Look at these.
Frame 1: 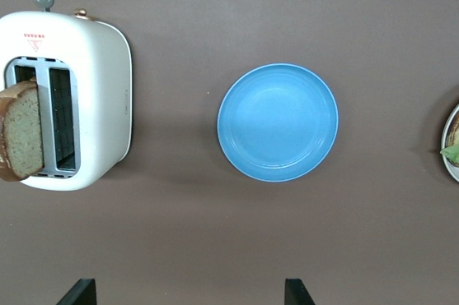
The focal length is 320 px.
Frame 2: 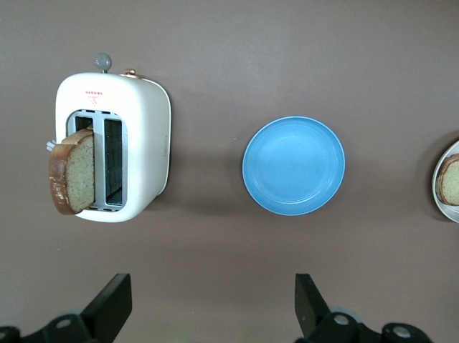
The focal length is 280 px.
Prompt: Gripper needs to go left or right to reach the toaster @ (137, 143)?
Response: left

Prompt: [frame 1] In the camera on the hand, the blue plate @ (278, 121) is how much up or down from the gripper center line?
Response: 10.3 cm up

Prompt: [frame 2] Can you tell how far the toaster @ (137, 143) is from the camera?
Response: 39.7 cm

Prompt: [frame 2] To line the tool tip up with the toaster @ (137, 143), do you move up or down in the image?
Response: up

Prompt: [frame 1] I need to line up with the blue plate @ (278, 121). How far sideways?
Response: 12.3 cm to the right

